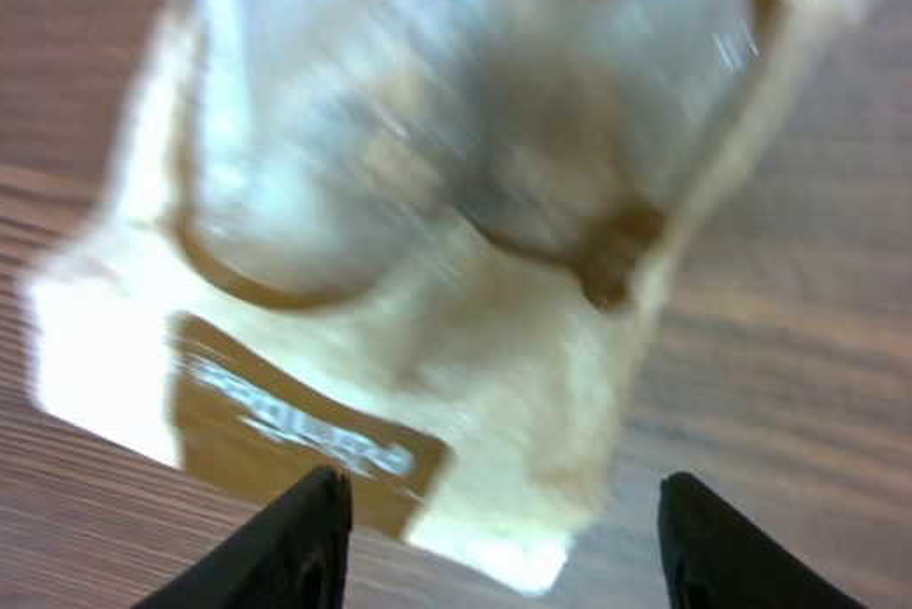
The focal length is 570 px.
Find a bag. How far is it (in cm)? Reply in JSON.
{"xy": [430, 155], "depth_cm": 13.7}
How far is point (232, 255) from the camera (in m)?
0.155
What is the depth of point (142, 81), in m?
0.145
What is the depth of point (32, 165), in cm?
15.9
